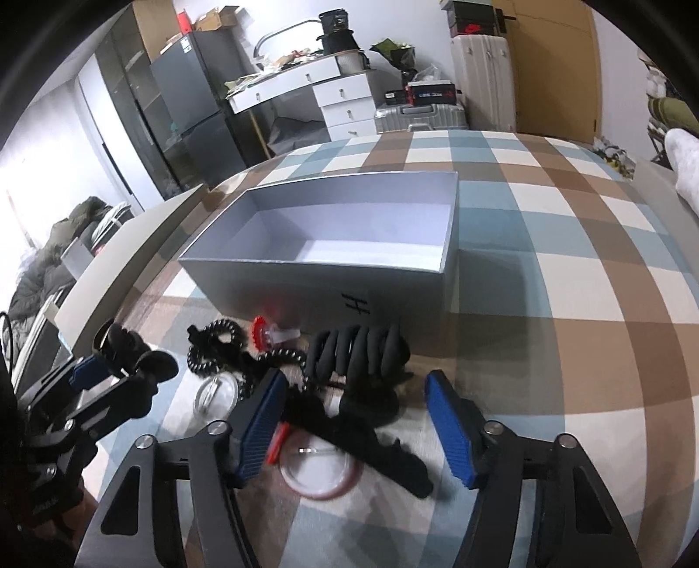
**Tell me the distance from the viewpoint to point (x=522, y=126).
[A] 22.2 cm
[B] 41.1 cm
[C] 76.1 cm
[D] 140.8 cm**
D

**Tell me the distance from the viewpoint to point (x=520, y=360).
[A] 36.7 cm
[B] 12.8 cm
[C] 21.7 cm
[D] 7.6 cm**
B

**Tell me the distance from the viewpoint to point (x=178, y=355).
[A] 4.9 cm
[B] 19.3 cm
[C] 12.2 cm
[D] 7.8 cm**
B

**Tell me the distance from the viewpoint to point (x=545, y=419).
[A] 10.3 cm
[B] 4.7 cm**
A

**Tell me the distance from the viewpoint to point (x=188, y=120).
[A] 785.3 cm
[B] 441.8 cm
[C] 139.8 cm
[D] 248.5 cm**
C

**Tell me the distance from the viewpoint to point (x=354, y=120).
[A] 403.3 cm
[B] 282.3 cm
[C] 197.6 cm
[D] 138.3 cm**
D

